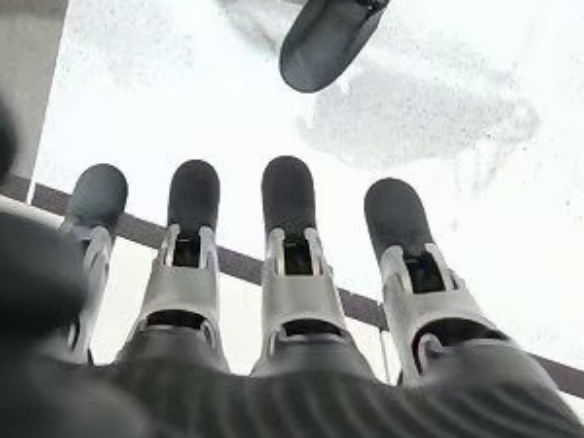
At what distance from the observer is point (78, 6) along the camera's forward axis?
1.821ft

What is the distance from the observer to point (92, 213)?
0.125 m

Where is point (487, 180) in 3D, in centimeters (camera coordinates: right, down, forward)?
(18.3, -3.9, 59.2)

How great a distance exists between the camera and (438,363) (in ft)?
0.303

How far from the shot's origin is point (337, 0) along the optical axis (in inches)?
20.38

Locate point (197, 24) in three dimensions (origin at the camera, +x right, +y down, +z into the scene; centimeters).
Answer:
(-9.2, -19.3, 55.6)

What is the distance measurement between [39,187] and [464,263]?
0.451 meters

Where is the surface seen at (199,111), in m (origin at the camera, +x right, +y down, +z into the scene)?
(-0.094, -0.111, 0.584)

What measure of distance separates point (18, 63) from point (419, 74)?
399 mm

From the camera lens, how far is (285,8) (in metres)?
0.548

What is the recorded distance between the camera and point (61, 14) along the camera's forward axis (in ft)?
1.800

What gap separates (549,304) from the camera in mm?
626

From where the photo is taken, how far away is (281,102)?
0.577 m

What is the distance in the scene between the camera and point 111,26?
0.561 meters

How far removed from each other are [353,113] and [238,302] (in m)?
0.216

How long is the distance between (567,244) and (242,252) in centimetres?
30.9

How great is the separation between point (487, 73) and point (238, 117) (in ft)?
0.760

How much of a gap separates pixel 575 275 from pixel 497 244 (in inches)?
3.02
